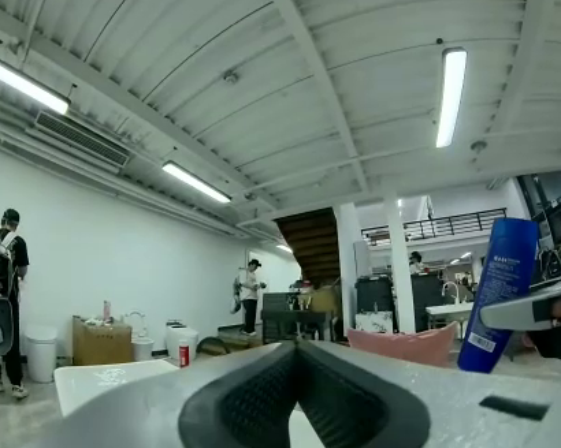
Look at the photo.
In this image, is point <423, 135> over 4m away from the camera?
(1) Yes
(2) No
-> (2) No
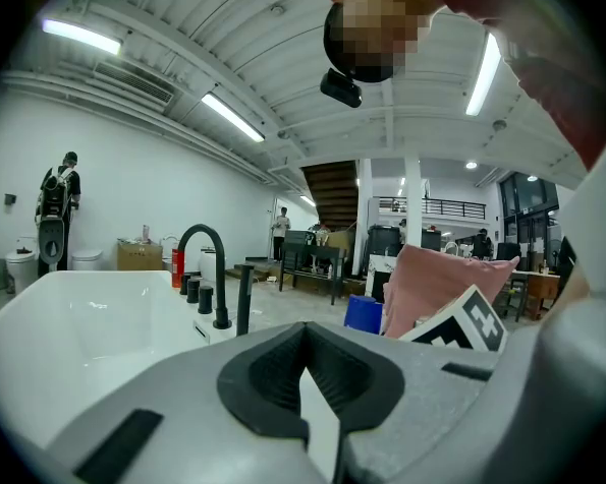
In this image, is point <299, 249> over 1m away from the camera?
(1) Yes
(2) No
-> (1) Yes
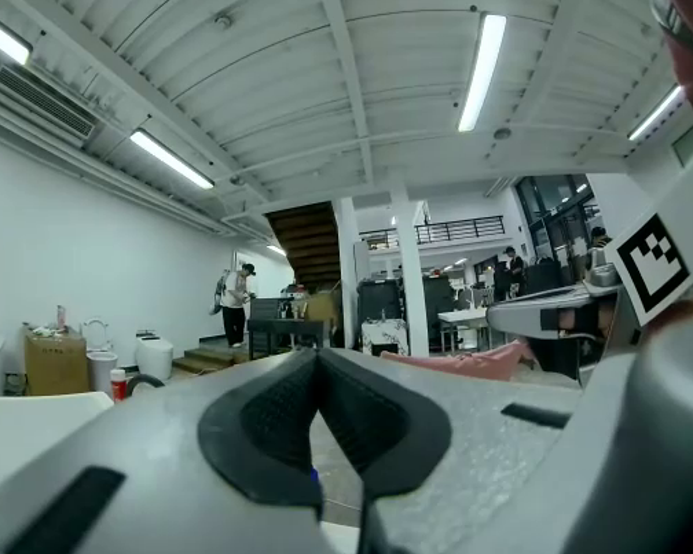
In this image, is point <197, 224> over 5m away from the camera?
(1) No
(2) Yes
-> (1) No
